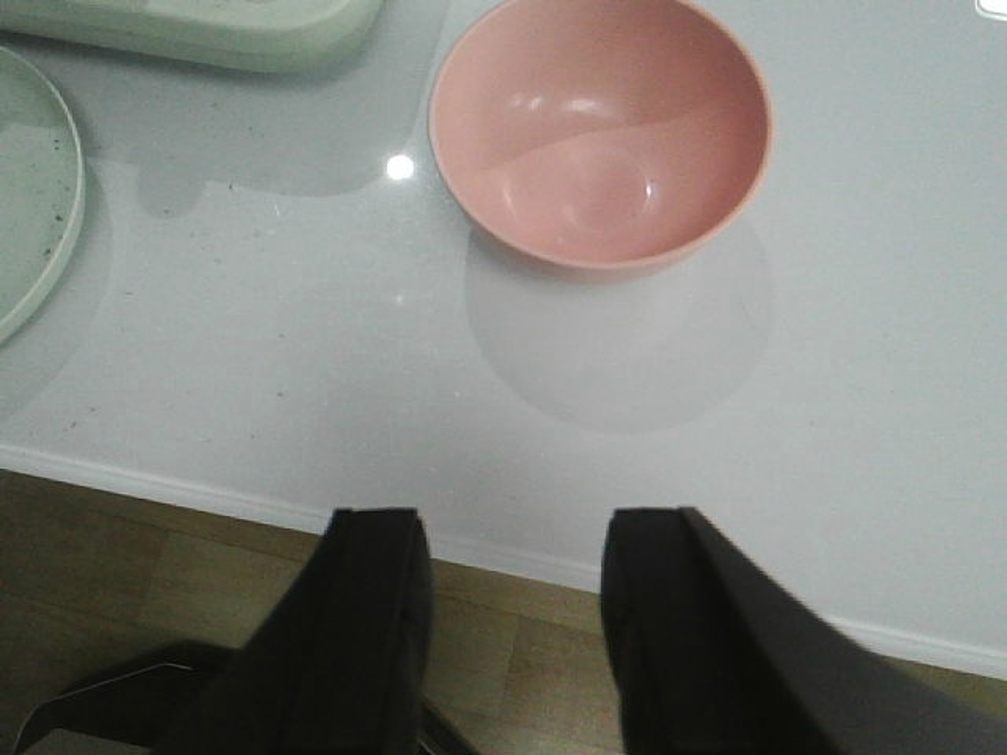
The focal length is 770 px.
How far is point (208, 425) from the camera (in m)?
0.328
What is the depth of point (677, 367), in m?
0.335
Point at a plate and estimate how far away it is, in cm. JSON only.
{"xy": [40, 142], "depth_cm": 36.4}
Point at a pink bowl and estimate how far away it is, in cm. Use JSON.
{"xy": [600, 126], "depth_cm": 36.2}
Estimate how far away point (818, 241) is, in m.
0.353
